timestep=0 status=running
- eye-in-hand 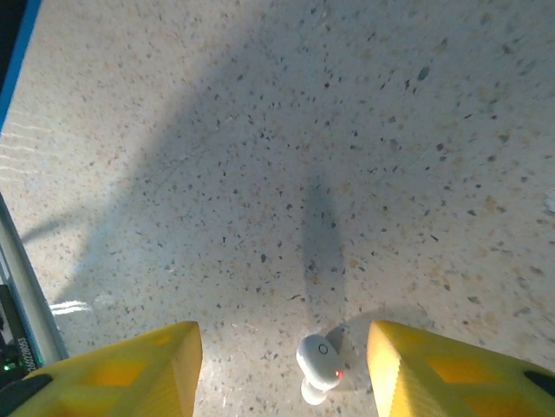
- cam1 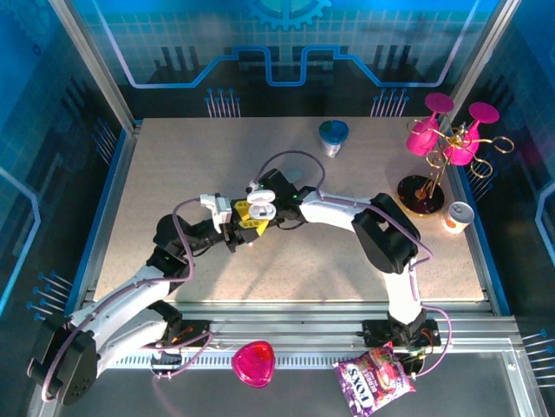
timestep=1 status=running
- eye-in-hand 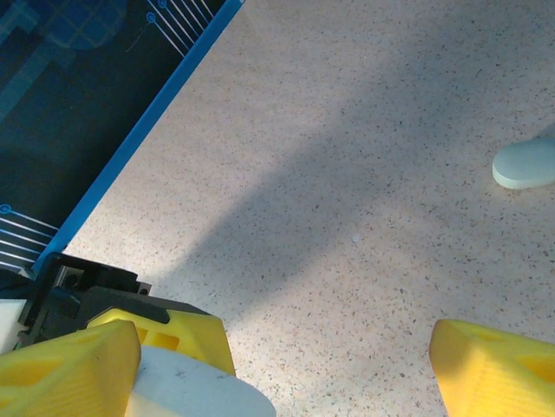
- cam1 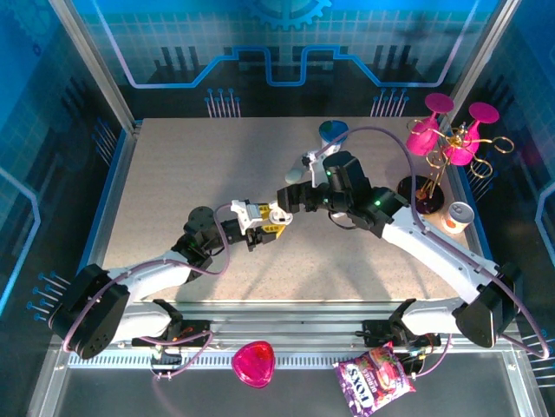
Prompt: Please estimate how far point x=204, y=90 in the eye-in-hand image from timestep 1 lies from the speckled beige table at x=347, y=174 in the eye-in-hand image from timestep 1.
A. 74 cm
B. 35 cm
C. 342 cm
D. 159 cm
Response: B. 35 cm

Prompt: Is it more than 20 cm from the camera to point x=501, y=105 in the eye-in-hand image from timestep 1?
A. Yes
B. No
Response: A. Yes

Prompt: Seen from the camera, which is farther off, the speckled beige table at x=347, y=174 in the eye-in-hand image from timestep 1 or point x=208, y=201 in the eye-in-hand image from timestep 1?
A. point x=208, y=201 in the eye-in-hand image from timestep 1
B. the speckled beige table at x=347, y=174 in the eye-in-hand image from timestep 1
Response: A. point x=208, y=201 in the eye-in-hand image from timestep 1

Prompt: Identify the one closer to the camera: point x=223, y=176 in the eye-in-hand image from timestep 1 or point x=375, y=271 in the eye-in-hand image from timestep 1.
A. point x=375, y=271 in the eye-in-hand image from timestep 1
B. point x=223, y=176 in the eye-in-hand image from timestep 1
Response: A. point x=375, y=271 in the eye-in-hand image from timestep 1

